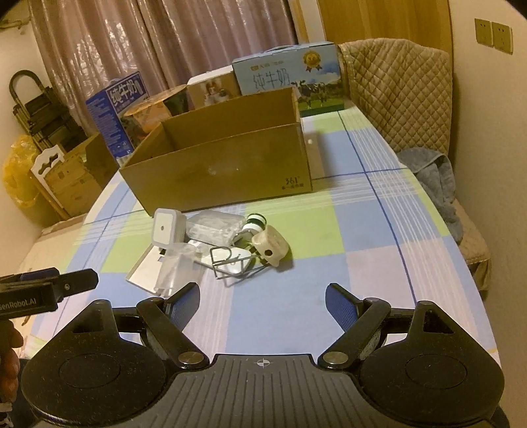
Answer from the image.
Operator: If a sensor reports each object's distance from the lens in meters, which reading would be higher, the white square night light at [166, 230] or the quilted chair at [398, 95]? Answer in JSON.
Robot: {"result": "the quilted chair"}
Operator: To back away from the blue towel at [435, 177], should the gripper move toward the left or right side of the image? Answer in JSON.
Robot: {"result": "left"}
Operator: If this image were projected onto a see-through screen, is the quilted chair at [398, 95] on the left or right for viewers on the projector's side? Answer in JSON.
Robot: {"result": "right"}
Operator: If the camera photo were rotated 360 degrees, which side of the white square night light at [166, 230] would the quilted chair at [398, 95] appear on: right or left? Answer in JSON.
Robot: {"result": "right"}
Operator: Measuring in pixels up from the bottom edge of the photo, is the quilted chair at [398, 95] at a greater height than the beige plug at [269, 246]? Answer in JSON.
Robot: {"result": "yes"}
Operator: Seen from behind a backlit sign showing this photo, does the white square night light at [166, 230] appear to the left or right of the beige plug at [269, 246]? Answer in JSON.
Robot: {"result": "right"}
